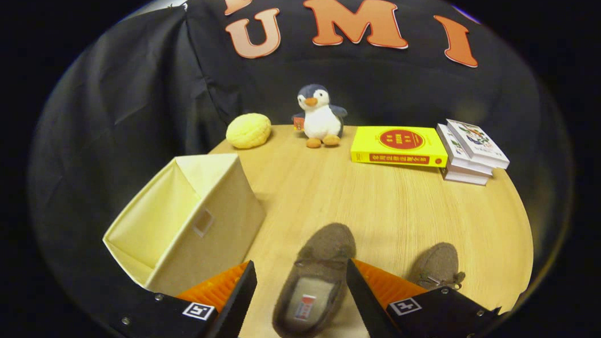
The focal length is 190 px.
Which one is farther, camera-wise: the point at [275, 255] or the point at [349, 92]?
the point at [349, 92]
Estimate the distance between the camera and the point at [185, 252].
about 6.9 inches
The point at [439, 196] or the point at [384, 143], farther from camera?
the point at [384, 143]
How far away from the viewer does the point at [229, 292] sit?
about 3.2 inches
